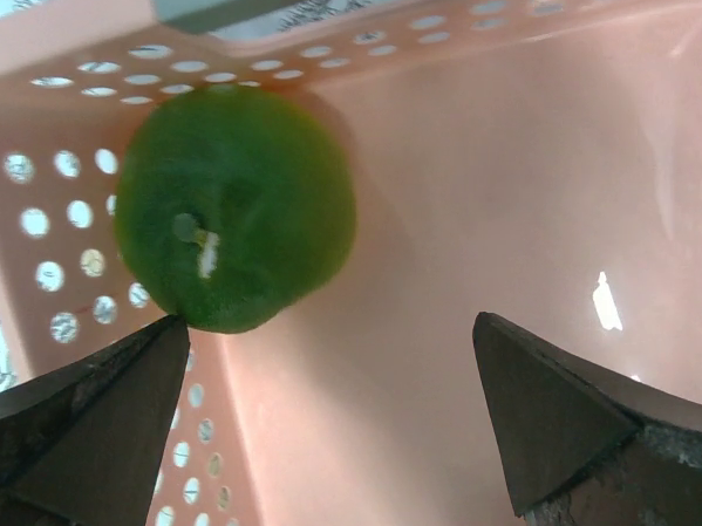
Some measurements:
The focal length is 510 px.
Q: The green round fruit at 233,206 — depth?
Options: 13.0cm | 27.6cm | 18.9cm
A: 13.0cm
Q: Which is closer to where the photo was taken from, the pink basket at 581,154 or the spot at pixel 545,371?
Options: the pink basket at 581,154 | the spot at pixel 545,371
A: the spot at pixel 545,371
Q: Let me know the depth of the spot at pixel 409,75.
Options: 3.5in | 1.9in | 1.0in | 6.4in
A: 6.4in
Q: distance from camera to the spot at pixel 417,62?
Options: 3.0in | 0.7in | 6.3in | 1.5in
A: 6.3in
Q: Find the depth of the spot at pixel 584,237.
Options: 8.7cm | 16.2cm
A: 16.2cm
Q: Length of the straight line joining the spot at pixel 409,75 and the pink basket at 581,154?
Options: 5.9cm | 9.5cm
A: 5.9cm
